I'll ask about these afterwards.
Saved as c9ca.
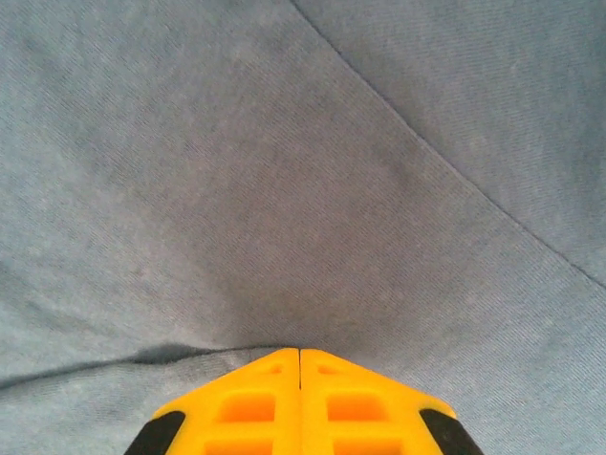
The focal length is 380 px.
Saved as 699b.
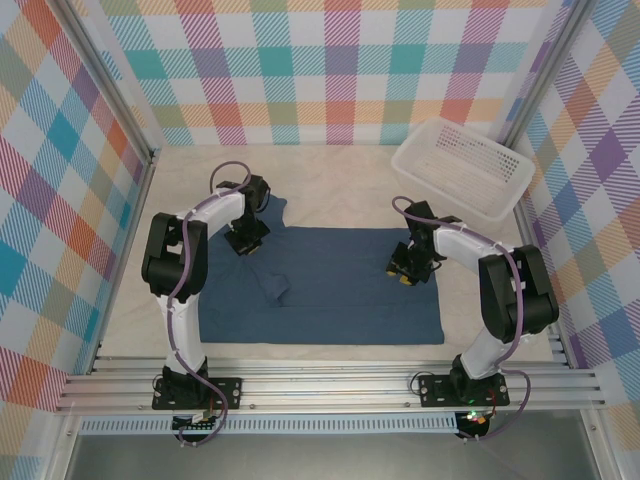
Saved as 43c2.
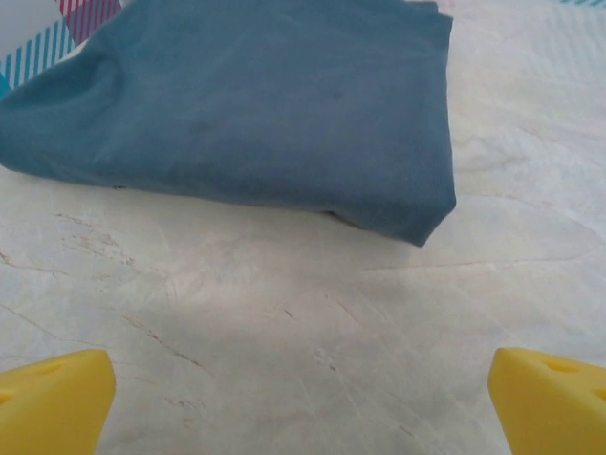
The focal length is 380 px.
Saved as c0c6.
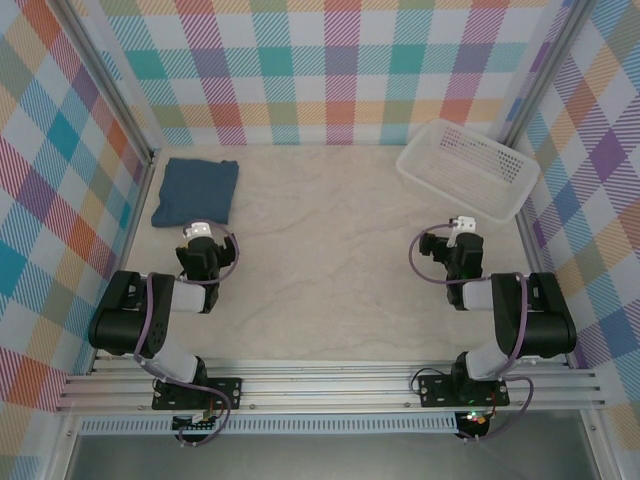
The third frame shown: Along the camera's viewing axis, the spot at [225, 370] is 14.0 centimetres out.
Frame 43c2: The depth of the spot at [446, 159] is 16.3 centimetres.
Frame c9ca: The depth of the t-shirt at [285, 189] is 8.2 centimetres.
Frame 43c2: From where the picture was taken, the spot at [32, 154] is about 17.7 centimetres away.
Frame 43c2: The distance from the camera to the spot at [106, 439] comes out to 12.5 centimetres.
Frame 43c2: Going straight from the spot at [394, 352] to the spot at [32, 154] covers 18.8 centimetres.
